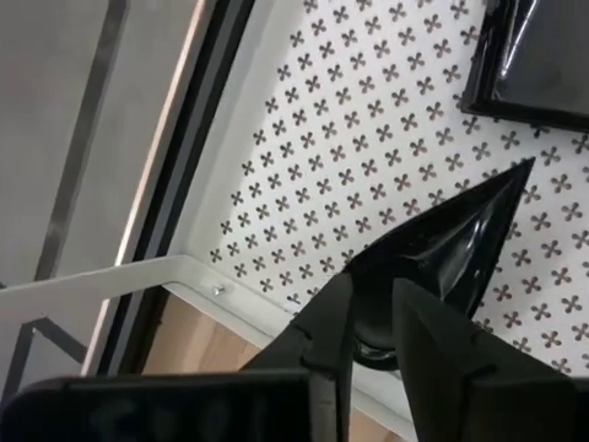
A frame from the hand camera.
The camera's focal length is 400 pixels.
Which side of the dark teardrop plate at (453, 246) would you tap to send it toward the middle of the picture, left or right?
Answer: right
Rotating the image by a full turn, which half holds the dark teardrop plate at (453, 246), left or right?
Answer: right
